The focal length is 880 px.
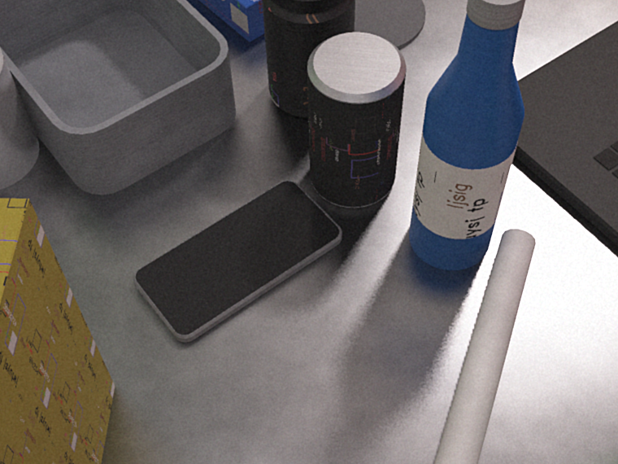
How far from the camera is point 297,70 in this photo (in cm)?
67.2

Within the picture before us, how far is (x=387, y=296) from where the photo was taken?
2.045ft

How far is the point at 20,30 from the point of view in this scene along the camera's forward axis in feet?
2.449

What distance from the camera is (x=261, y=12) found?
0.759 m

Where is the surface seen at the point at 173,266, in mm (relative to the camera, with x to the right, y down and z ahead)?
(-97, 25, 631)

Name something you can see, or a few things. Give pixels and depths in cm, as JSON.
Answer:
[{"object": "bin", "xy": [111, 72], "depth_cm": 75.1}, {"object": "phone", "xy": [236, 260], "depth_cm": 63.3}, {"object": "can", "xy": [354, 117], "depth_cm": 58.2}, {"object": "bottle", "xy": [470, 135], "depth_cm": 51.9}]

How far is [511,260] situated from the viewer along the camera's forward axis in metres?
0.609

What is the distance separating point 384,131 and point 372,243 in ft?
0.298

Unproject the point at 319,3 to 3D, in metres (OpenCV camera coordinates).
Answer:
(0.007, -0.161, 0.622)

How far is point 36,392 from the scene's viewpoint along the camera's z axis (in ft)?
1.425

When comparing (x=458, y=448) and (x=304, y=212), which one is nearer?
(x=458, y=448)

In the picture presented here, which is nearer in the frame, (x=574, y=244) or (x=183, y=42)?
(x=574, y=244)

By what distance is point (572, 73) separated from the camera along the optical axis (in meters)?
0.729

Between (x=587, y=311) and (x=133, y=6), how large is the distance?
470mm

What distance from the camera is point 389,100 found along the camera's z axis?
57.9cm

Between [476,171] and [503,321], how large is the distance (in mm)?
107
